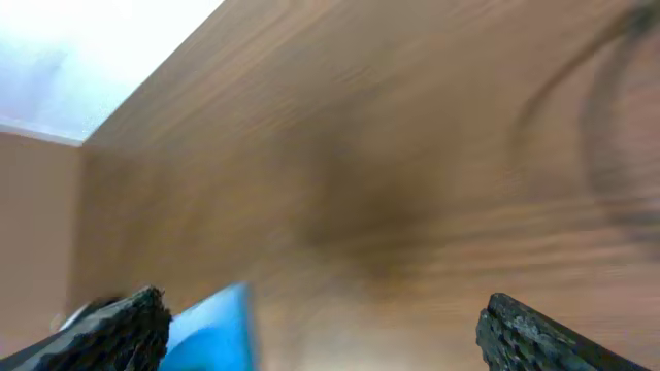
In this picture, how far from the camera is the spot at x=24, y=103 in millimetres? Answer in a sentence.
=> I'd estimate 671 mm.
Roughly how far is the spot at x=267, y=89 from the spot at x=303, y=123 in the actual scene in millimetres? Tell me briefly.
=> Approximately 87 mm.
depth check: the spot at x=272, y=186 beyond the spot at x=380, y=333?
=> Yes
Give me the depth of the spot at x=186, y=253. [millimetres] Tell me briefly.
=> Depth: 458 mm.
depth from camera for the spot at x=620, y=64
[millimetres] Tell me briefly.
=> About 186 mm from the camera.
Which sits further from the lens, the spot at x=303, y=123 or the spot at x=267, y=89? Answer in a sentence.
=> The spot at x=267, y=89 lies farther out.
